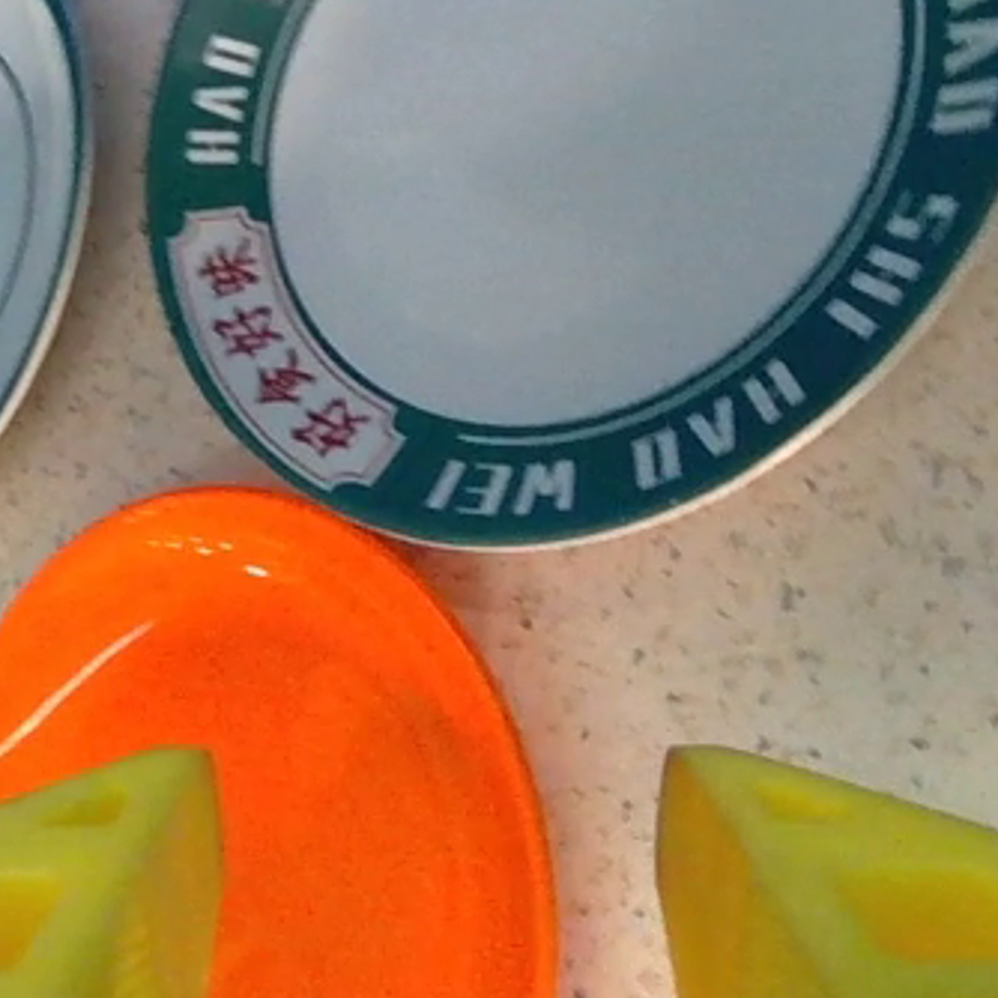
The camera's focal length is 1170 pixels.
Horizontally in the photo, is the path from the glossy orange plate seen at (231, 623) to the pale plate seen at (611, 40) to the right or to the left? -> Right.
Which vertical direction in the image should the gripper move in to line up with the pale plate seen at (611, 40)? -> Up.
Down or up in the picture: which way must the glossy orange plate seen at (231, 623) go to end up at the pale plate seen at (611, 40)? -> Up.
